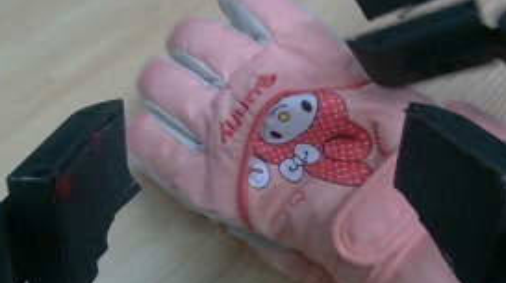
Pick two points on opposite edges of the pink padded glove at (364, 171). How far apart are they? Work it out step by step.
Physical span ~ 10.3 cm
Edge pixels: (287, 274), (421, 96)
Span in pixels = sqrt((421 - 287)**2 + (274 - 96)**2) = 223 px
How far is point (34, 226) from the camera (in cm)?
6.8
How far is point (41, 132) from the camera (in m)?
0.250
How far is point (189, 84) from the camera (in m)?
0.186
